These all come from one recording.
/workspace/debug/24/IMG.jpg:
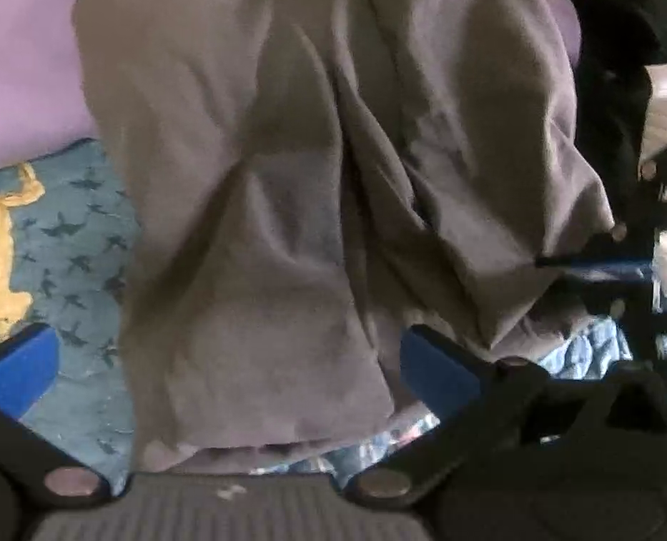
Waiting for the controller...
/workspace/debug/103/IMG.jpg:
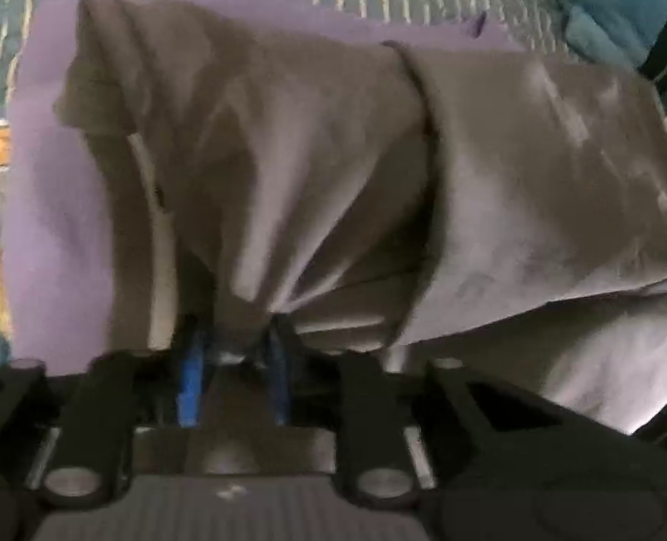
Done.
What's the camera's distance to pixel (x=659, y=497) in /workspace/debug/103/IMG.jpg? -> 0.059 meters
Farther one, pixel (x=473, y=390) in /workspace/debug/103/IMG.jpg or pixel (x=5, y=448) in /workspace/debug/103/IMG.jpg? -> pixel (x=473, y=390) in /workspace/debug/103/IMG.jpg
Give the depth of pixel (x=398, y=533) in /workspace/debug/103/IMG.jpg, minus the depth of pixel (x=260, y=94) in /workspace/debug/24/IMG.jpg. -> -0.130 meters
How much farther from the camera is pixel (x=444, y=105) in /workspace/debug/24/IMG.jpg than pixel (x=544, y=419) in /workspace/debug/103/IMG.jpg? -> 0.116 meters
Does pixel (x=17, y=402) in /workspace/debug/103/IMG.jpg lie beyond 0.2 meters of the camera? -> no
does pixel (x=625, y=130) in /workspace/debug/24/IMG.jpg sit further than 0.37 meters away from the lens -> no
